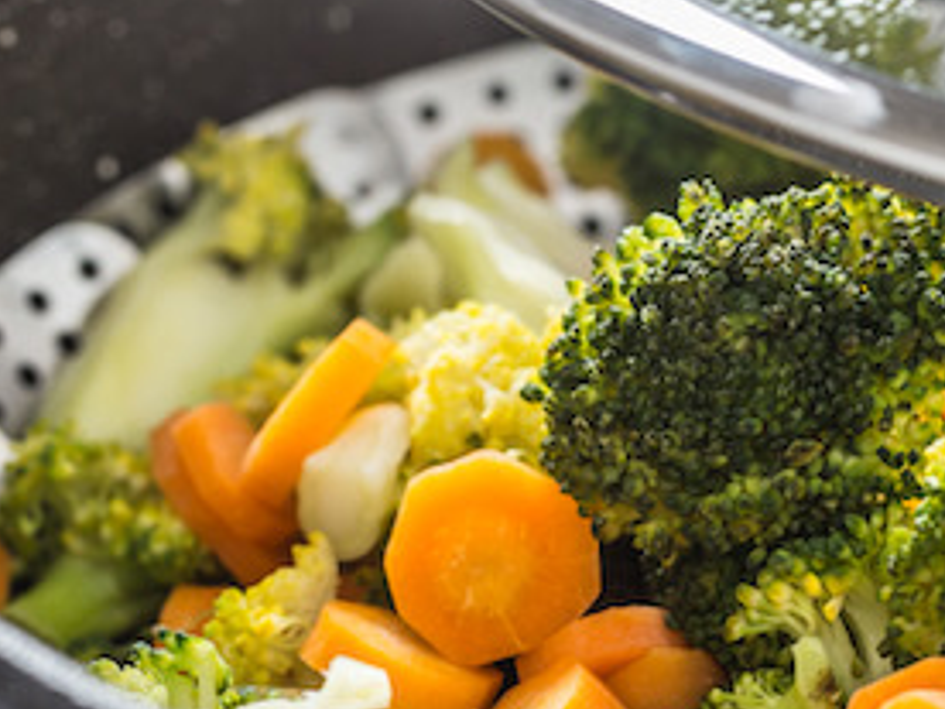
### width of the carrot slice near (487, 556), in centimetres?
2.5 cm

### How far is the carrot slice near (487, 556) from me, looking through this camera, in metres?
0.409 m

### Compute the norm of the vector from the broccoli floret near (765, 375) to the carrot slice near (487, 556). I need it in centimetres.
4.3 cm

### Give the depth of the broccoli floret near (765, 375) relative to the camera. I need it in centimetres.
38.9 cm

